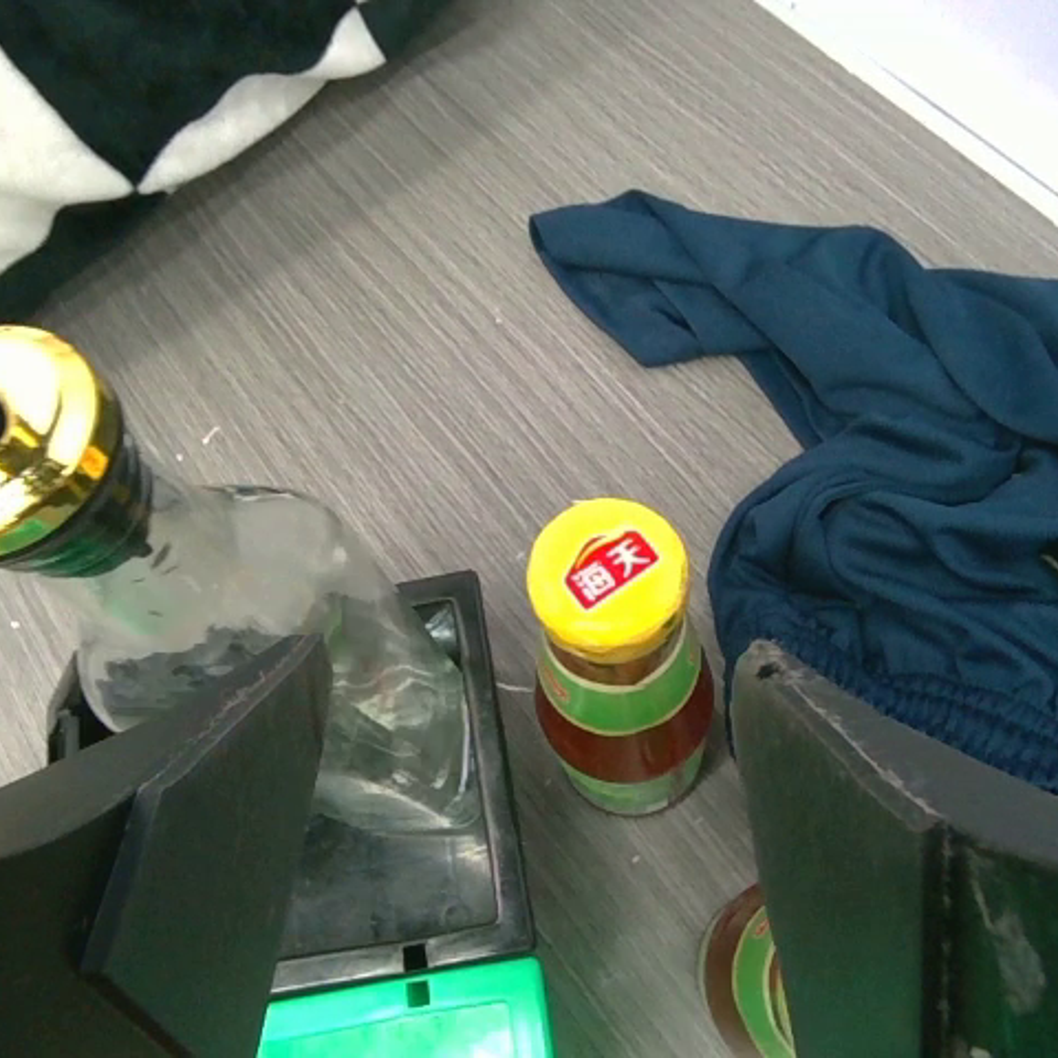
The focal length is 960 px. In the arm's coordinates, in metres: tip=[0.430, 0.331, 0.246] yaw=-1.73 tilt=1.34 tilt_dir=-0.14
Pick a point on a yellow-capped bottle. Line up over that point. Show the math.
Yellow-capped bottle: pixel (627, 684)
Going straight down, the gripper lands at: (586, 861)
Error right in the picture: about 0.017 m
Error up in the picture: about 0.017 m
Picture right, in the arm's axes = (cos(yaw), sin(yaw)) = (cos(-1.73), sin(-1.73)) = (-0.159, -0.987)
Picture up, in the arm's axes = (-sin(yaw), cos(yaw)) = (0.987, -0.159)
Move = error right * picture right + error up * picture up = 0.017 * (-0.159, -0.987) + 0.017 * (0.987, -0.159) = (0.014, -0.019) m
Goal = tip + move = (0.430, 0.331) + (0.014, -0.019) = (0.444, 0.312) m
Length of the move = sqrt(0.014^2 + (-0.019)^2) = 0.024 m
Lined up before the move (within 0.02 m)? 0.024 >= 0.02, so no
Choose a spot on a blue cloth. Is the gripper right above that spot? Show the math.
Blue cloth: pixel (970, 386)
Going straight down, the gripper lands at: (586, 861)
Error right in the picture: about 0.152 m
Error up in the picture: about 0.161 m
Picture right, in the arm's axes = (cos(yaw), sin(yaw)) = (cos(-1.73), sin(-1.73)) = (-0.159, -0.987)
Picture up, in the arm's axes = (-sin(yaw), cos(yaw)) = (0.987, -0.159)
Move = error right * picture right + error up * picture up = 0.152 * (-0.159, -0.987) + 0.161 * (0.987, -0.159) = (0.135, -0.176) m
Goal = tip + move = (0.430, 0.331) + (0.135, -0.176) = (0.565, 0.155) m
Length of the move = sqrt(0.135^2 + (-0.176)^2) = 0.222 m
Lined up (within 0.02 m)? 0.222 >= 0.02, so no
